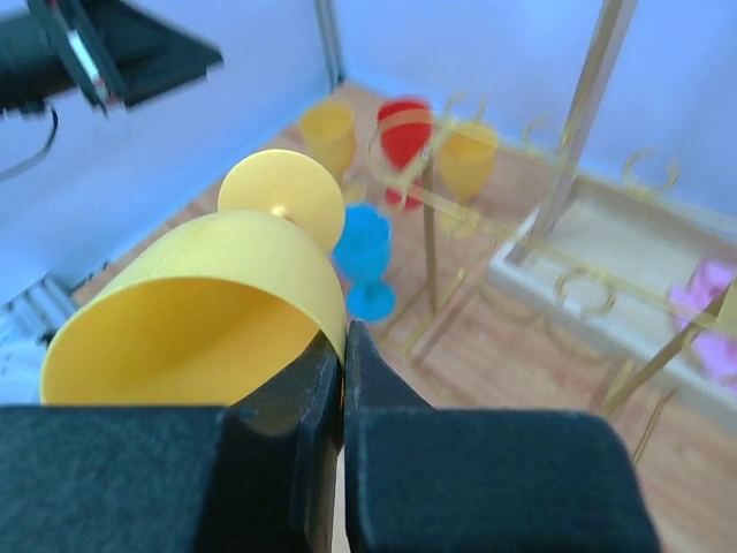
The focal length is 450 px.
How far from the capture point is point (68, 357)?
0.118 m

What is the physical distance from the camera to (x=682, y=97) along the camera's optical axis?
0.599 m

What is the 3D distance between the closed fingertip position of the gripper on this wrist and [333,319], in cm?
2.8

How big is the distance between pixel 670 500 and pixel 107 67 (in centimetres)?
66.8

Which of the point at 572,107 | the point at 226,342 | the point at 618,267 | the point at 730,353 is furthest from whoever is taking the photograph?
the point at 618,267

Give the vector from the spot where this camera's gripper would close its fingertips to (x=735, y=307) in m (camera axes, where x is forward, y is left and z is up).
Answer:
(0.137, -0.245, -0.002)

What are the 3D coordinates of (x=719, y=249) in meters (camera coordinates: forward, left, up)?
(0.618, -0.494, 0.034)

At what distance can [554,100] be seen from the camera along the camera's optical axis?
729 millimetres

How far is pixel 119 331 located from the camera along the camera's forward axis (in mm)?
137

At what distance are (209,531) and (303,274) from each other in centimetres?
9.5

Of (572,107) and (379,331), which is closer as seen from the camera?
(572,107)

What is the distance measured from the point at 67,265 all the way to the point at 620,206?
3.085ft

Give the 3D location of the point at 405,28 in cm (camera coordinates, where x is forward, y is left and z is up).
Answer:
(83.2, -7.6, 45.9)

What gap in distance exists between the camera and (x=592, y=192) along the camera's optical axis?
2.299 feet

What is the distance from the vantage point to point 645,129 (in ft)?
2.167

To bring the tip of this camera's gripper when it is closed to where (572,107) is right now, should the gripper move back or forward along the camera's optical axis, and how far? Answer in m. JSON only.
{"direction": "forward", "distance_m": 0.335}

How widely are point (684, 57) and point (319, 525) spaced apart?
2.352ft

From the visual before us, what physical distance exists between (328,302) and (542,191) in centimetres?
71.9

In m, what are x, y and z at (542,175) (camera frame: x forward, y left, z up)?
(0.777, -0.310, 0.171)

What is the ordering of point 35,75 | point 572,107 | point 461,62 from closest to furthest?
point 35,75 < point 572,107 < point 461,62

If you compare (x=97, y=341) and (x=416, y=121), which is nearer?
(x=97, y=341)

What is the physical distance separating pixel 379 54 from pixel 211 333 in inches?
35.31

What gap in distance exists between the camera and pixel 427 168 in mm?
368

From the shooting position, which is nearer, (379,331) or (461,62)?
(379,331)

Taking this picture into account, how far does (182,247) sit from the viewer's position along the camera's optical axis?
0.120m

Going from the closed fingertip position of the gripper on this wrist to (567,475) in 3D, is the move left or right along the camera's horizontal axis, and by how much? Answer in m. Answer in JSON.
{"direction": "right", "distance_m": 0.021}

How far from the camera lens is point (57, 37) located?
0.967 feet
